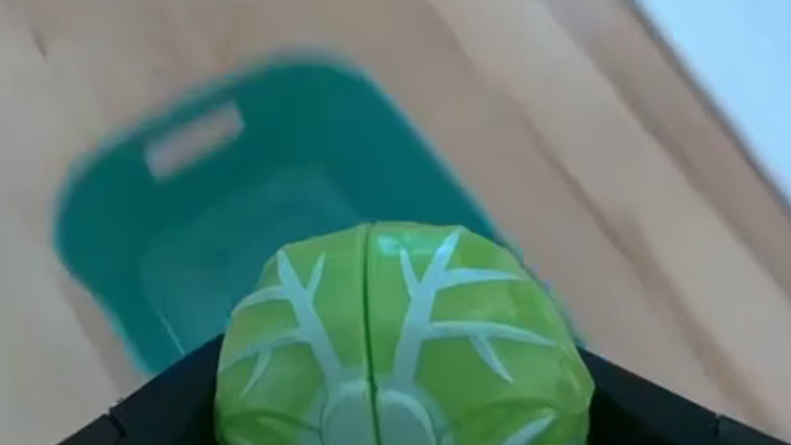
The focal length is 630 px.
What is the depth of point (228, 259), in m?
0.224
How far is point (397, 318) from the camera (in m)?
0.079
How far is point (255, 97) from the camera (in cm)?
21.1
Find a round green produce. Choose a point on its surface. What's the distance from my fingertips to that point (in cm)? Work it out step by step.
Where the fingertips would meet: at (401, 371), depth ≈ 11.0 cm
Round green produce: at (405, 397), depth ≈ 7.5 cm
Ahead = object depth - fingertip depth = 7.5 - 11.0 = -3.5 cm
Right of the fingertips ≈ -0.3 cm
Down from the fingertips ≈ -0.3 cm
Total distance = sqrt(ahead^2 + right^2 + down^2) = sqrt((-3.5)^2 + (-0.3)^2 + (-0.3)^2) = 3.5 cm
